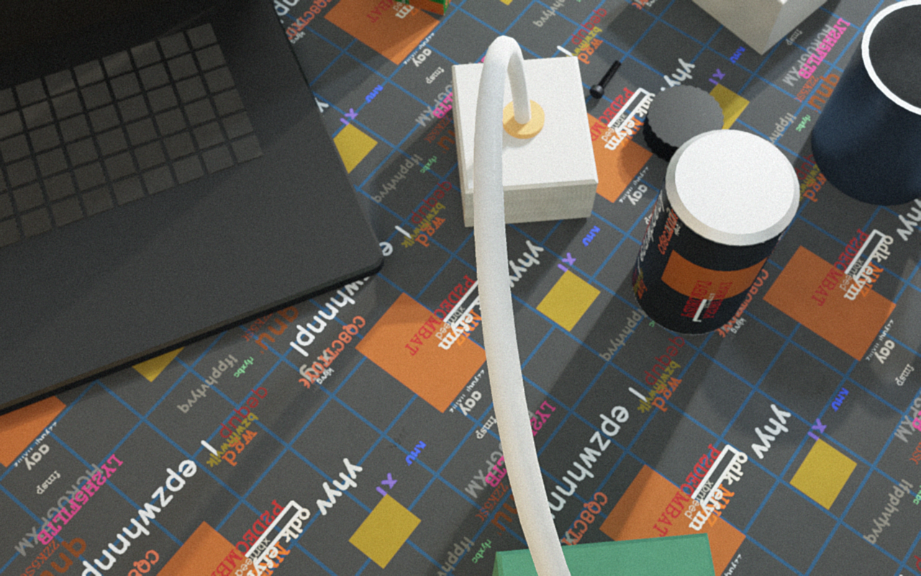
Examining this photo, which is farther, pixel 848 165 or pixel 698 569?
pixel 848 165

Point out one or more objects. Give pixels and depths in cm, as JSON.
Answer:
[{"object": "cap", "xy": [679, 119], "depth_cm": 65.7}, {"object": "can", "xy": [713, 230], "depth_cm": 50.7}]

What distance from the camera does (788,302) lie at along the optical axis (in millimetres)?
624

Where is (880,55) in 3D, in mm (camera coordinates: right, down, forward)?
(256, -142, 641)

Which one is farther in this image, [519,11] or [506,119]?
[519,11]

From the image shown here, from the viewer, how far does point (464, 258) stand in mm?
636

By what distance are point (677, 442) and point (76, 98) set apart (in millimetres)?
429

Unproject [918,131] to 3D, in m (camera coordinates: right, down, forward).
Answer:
(0.253, -0.086, 0.580)

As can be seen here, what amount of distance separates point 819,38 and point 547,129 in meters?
0.220

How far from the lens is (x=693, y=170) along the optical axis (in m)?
0.521

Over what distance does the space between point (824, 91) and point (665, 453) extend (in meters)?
0.273

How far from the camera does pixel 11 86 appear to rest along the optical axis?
0.675 meters

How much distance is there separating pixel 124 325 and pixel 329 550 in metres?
0.177

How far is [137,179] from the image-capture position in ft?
2.115

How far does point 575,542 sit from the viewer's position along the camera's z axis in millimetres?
565

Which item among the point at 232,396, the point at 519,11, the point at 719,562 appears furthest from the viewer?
the point at 519,11

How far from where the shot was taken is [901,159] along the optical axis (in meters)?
0.606

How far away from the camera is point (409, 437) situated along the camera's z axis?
58.9cm
